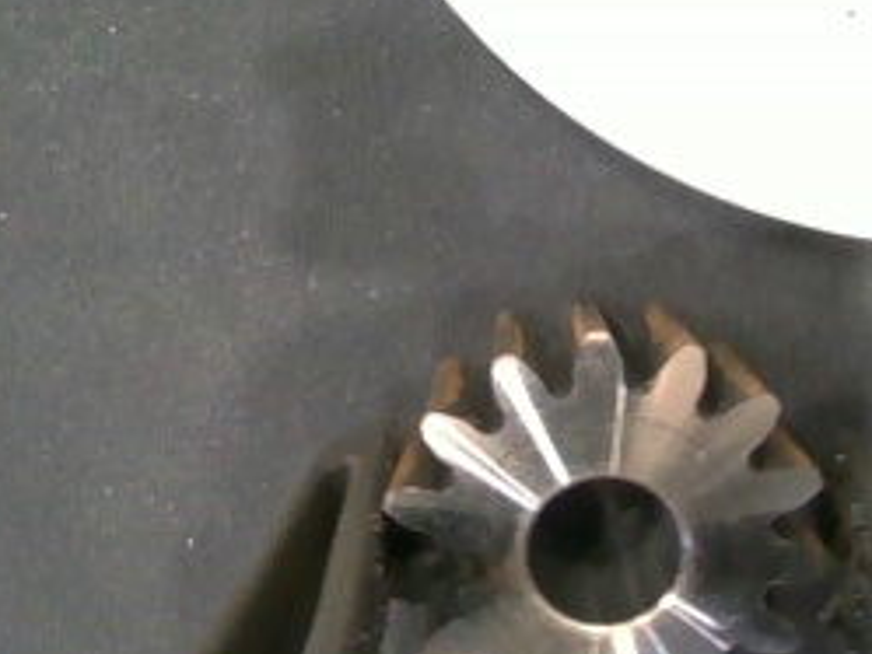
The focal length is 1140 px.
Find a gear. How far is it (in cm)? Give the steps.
Pixel: (611, 445)
Opposite edges: (462, 417), (736, 645)
Apparent size = sqrt((736 - 462)^2 + (645 - 417)^2) = 356 px
Actual size ≈ 3.7 cm
Distance from the camera = focal length * actual size / apparent size = 1140 * 3.7 / 356 = 11.8 cm
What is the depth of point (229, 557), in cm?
13.3
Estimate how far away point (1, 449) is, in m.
0.129
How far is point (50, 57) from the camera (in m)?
0.115
